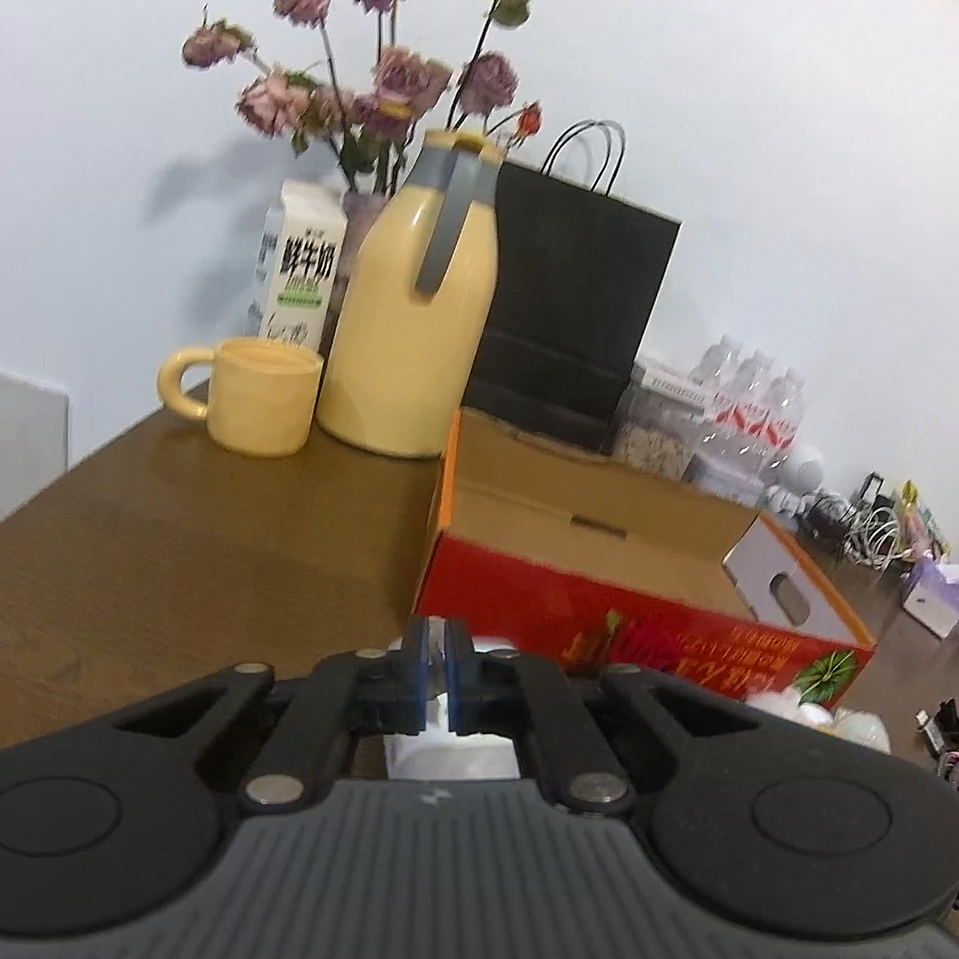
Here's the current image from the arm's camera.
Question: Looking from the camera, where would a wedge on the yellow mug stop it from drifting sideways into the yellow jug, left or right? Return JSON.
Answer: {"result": "right"}

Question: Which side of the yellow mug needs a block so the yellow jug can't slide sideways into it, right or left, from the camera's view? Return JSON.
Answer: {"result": "right"}

